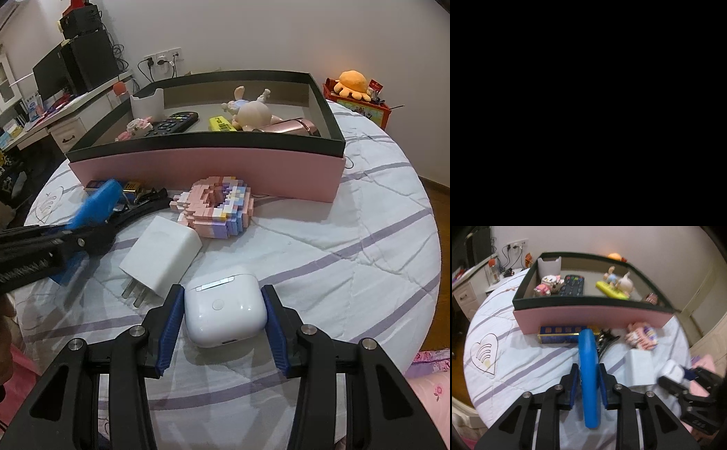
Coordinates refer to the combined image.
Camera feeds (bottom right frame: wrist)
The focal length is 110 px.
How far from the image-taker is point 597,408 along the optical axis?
0.288 feet

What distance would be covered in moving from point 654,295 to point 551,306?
207mm

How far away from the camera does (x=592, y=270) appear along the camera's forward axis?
0.277 m

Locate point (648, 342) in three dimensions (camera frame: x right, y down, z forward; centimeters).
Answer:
(9.2, 0.4, 14.0)

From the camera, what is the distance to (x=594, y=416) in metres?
0.081

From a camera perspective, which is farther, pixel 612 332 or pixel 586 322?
pixel 612 332

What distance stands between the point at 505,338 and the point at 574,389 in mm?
122

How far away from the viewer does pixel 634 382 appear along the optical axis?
4.31 inches

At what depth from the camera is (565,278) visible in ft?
0.654

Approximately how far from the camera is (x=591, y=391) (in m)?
0.090

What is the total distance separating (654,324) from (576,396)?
19.0cm

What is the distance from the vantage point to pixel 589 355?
4.02 inches

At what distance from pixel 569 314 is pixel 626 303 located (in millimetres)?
75

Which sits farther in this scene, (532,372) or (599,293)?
(599,293)

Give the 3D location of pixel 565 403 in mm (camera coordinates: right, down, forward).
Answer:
(-15, 45, 63)

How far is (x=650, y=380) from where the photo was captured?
11.4 cm

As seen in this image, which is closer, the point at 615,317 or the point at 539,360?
the point at 539,360
